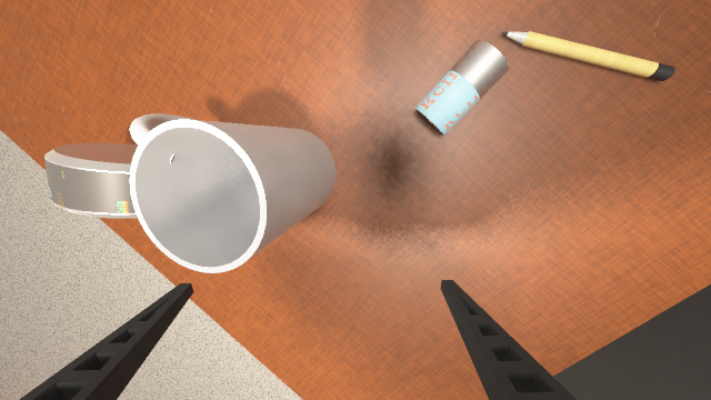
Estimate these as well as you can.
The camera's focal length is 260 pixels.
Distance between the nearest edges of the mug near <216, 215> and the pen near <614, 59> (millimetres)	132
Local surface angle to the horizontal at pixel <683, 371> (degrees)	90
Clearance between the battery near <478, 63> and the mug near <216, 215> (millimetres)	68
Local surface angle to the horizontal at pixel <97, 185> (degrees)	27
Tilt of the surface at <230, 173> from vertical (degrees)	0
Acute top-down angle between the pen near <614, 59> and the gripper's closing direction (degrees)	17
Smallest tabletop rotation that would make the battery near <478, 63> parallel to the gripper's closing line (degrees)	48
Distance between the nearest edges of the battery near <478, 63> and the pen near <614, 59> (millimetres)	15
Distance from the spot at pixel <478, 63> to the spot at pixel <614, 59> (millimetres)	78
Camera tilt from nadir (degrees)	18
